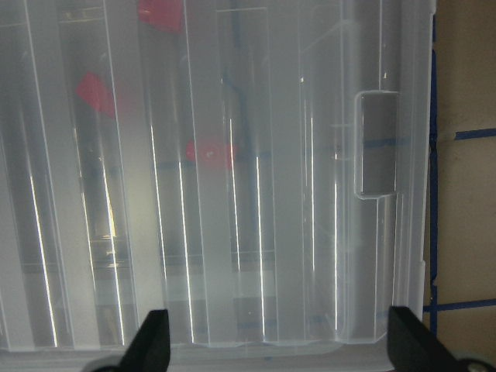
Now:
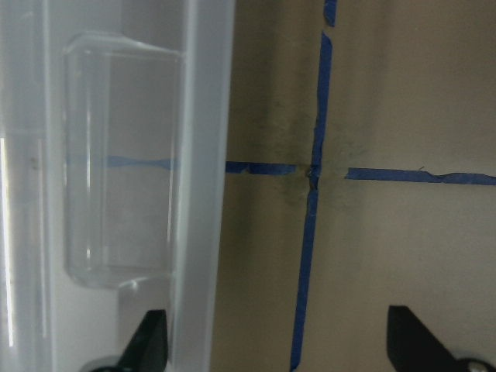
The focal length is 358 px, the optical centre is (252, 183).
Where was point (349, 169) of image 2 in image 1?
[456, 133]
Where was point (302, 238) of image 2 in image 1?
[429, 185]
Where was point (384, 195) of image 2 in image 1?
[482, 147]
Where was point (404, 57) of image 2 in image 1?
[485, 53]
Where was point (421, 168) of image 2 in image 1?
out of view
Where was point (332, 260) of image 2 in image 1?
[452, 197]
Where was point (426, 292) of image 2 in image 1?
out of view
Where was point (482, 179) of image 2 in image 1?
out of view
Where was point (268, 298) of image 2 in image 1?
hidden
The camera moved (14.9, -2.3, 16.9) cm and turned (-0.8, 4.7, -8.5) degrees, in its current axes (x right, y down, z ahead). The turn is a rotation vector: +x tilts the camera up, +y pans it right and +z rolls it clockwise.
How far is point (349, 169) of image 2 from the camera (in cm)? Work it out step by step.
In image 1: (456, 133)
Lens distortion: small
Without the rotation = (456, 133) rotated by (0.8, -4.7, 8.5) degrees = (424, 157)
Shift in x = 424 − 349 = 75 px
Pixels from centre = 424 − 252 = 172 px
Depth = (focal length × move right − pixels from centre × move ahead) ÷ shift = (358 × 14.9 − 172 × 16.9) ÷ 75 = (5334.2 − 2906.8) ÷ 75 = 2427.4 ÷ 75 = 32.4 cm
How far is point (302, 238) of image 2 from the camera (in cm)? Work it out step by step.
In image 1: (429, 185)
Lens distortion: small
Without the rotation = (429, 185) rotated by (0.8, -4.7, 8.5) degrees = (392, 203)
Shift in x = 392 − 302 = 90 px
Pixels from centre = 392 − 252 = 140 px
Depth = (focal length × move right − pixels from centre × move ahead) ÷ shift = (358 × 14.9 − 140 × 16.9) ÷ 90 = (5334.2 − 2366) ÷ 90 = 2968.2 ÷ 90 = 33.0 cm
